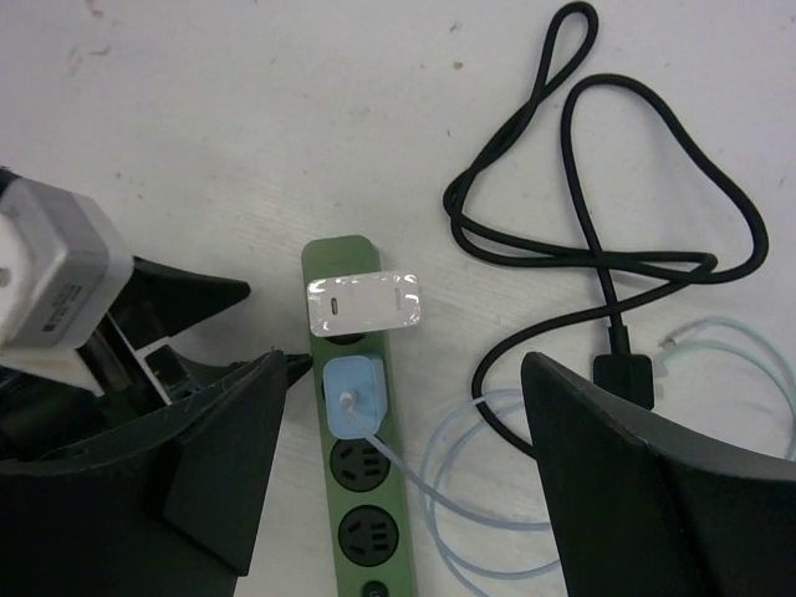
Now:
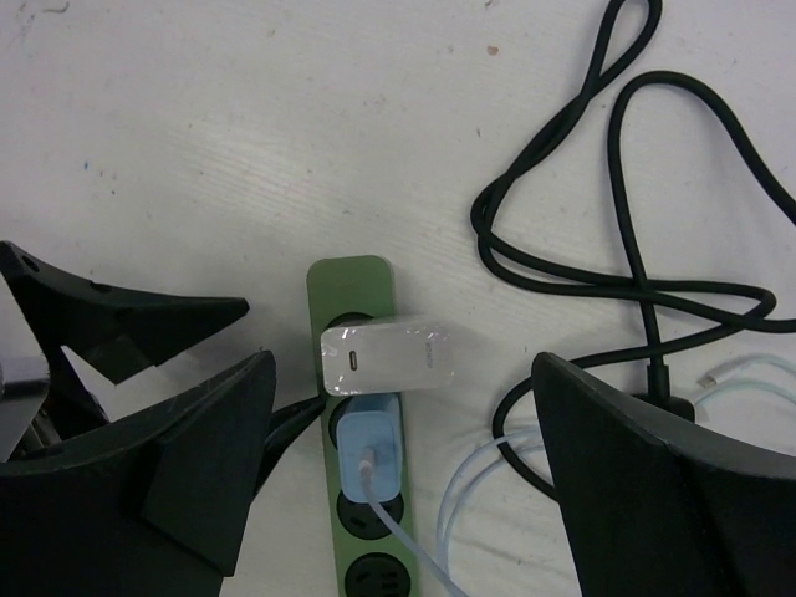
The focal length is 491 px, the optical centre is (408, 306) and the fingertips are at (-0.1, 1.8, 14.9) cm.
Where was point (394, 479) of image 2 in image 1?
[375, 415]
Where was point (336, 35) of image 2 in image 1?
[326, 60]
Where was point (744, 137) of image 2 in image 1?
[680, 127]
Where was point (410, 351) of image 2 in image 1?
[381, 295]
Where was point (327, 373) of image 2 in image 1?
[313, 319]
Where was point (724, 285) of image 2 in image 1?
[673, 254]
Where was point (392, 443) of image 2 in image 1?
[372, 385]
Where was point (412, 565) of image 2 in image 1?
[400, 517]
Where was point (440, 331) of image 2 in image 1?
[408, 276]
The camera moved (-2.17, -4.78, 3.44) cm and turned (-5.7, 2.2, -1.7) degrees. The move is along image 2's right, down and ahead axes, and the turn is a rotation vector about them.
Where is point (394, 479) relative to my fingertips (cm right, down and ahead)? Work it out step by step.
Match in image 1: (375, 415)
Lens distortion: small
With the camera's turn undone = (375, 415) rotated by (5.7, -2.2, 1.7) degrees = (354, 364)
Parallax in y = 364 − 479 = -115 px
Pixels from centre = 364 − 306 = 58 px
Depth = (focal length × move down − pixels from centre × move ahead) / parallax = (491 × (-4.78) − 58 × 3.44) / (-115) = (-2346.98 − 199.52) / (-115) = -2546.5 / (-115) = 22.1 cm
Right of the camera = (x − centre x) × depth / focal length = (394 − 408) × 22.1 / 491 = -0.6 cm
Down from the camera = (y − centre y) × depth / focal length = (479 − 306) × 22.1 / 491 = 7.8 cm
From the fingertips = (right, down, depth) − fingertips = (-0.6, 7.8, 22.1) − (-0.1, 1.8, 14.9) = (-0.5, 6.0, 7.2) cm
Would closing now pinch that exact spot? no
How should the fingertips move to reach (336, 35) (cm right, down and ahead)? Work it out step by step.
Match in image 1: (326, 60)
Lens distortion: small
With the camera's turn undone = (326, 60) rotated by (5.7, -2.2, 1.7) degrees = (310, -9)
Parallax in y = -9 − 35 = -44 px
Pixels from centre = -9 − 306 = -315 px
Depth = (focal length × move down − pixels from centre × move ahead) / parallax = (491 × (-4.78) − (-315) × 3.44) / (-44) = (-2346.98 − (-1083.6)) / (-44) = -1263.38 / (-44) = 28.7 cm
Right of the camera ≈ -4.3 cm
Down from the camera ≈ -16.0 cm
From the fingertips = (right, down, depth) − fingertips = (-4.3, -16.0, 28.7) − (-0.1, 1.8, 14.9) = (-4.2, -17.8, 13.8) cm
Would closing now pinch that exact spot? no
